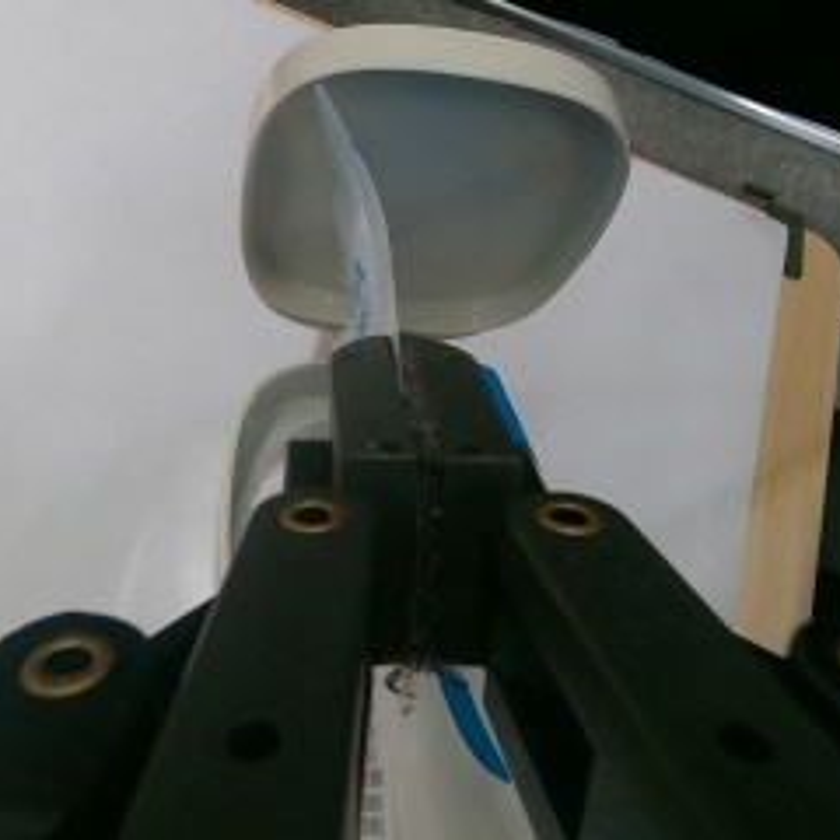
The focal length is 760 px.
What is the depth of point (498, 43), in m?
0.128
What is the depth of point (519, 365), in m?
0.324
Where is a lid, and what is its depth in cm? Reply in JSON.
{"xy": [477, 113], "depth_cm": 13.8}
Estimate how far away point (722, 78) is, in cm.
125.5
